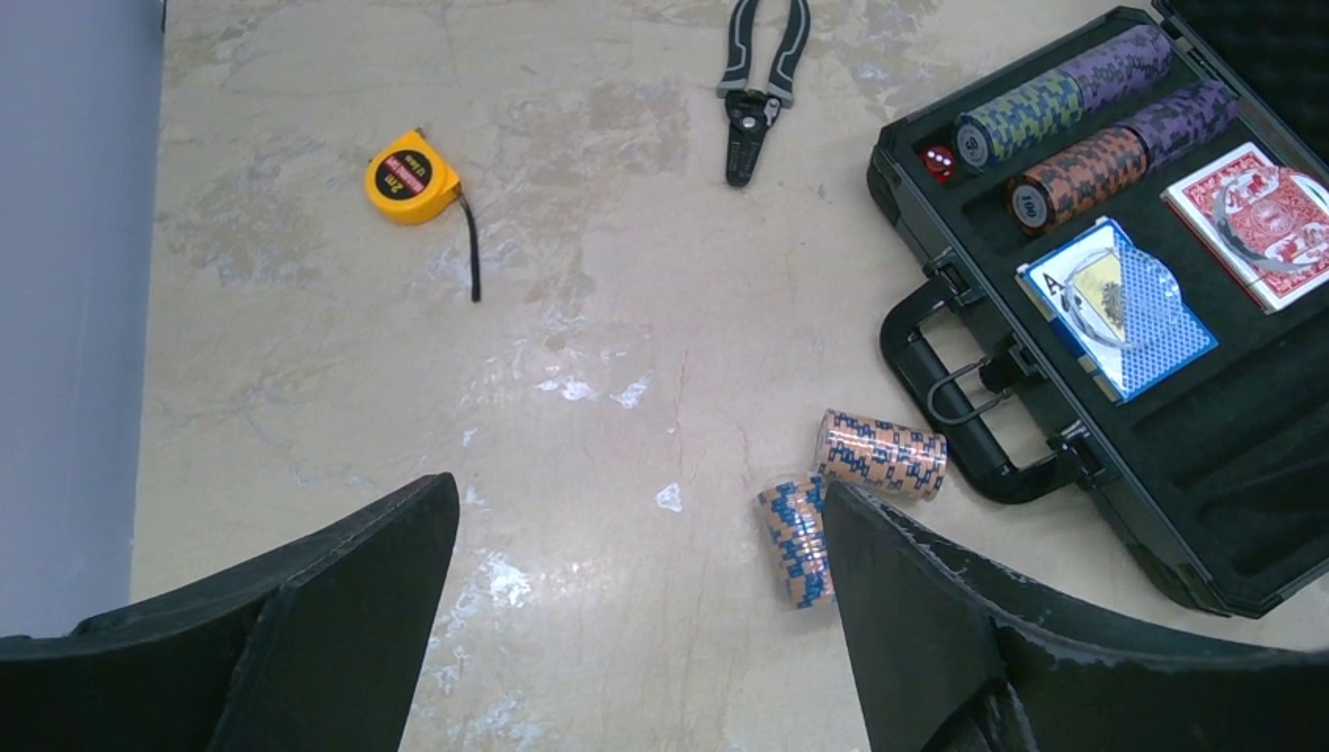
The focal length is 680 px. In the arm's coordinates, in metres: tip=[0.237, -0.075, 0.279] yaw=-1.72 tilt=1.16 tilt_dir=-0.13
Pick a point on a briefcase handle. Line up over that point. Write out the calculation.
Briefcase handle: pixel (1013, 484)
Where the gripper would land: (681, 562)
Gap right in the image ≈ 0.193 m
Gap up in the image ≈ 0.041 m
Image right, in the arm's axes = (cos(yaw), sin(yaw)) = (cos(-1.72), sin(-1.72)) = (-0.149, -0.989)
Image up, in the arm's axes = (-sin(yaw), cos(yaw)) = (0.989, -0.149)
Move = gap right · image right + gap up · image up = 0.193 · (-0.149, -0.989) + 0.041 · (0.989, -0.149) = (0.012, -0.197) m
Goal = tip + move = (0.237, -0.075) + (0.012, -0.197) = (0.249, -0.272) m
Length of the move = √(0.012² + (-0.197)²) = 0.197 m
Lined up already (within 0.02 m)? 0.197 ≥ 0.02, so no
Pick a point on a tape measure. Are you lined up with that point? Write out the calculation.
Tape measure: pixel (412, 184)
Where the gripper would land: (681, 562)
Gap right in the image ≈ -0.182 m
Gap up in the image ≈ 0.249 m
Image right, in the arm's axes = (cos(yaw), sin(yaw)) = (cos(-1.72), sin(-1.72)) = (-0.149, -0.989)
Image up, in the arm's axes = (-sin(yaw), cos(yaw)) = (0.989, -0.149)
Move = gap right · image right + gap up · image up = -0.182 · (-0.149, -0.989) + 0.249 · (0.989, -0.149) = (0.273, 0.143) m
Goal = tip + move = (0.237, -0.075) + (0.273, 0.143) = (0.510, 0.068) m
Length of the move = √(0.273² + 0.143²) = 0.308 m
Lined up (within 0.02 m)? 0.308 ≥ 0.02, so no
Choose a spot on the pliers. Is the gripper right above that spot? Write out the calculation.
Pliers: pixel (754, 105)
Where the gripper would land: (681, 562)
Gap right in the image ≈ 0.055 m
Gap up in the image ≈ 0.316 m
Image right, in the arm's axes = (cos(yaw), sin(yaw)) = (cos(-1.72), sin(-1.72)) = (-0.149, -0.989)
Image up, in the arm's axes = (-sin(yaw), cos(yaw)) = (0.989, -0.149)
Move = gap right · image right + gap up · image up = 0.055 · (-0.149, -0.989) + 0.316 · (0.989, -0.149) = (0.304, -0.101) m
Goal = tip + move = (0.237, -0.075) + (0.304, -0.101) = (0.541, -0.176) m
Length of the move = √(0.304² + (-0.101)²) = 0.320 m
Lined up (within 0.02 m)? 0.320 ≥ 0.02, so no
